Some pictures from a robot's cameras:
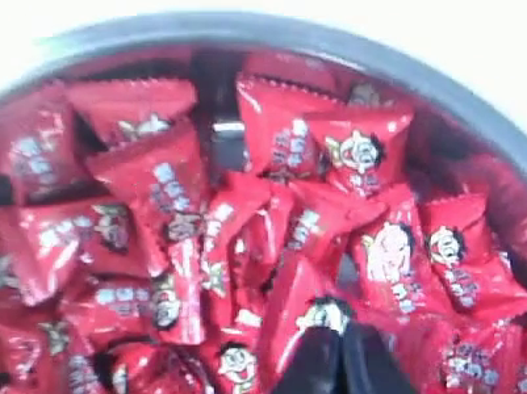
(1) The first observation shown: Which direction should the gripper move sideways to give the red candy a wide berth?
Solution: right
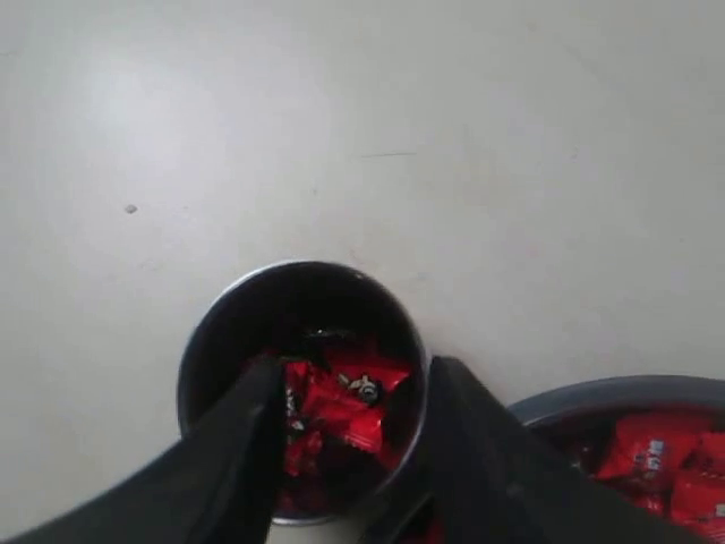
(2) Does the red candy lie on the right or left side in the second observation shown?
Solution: right
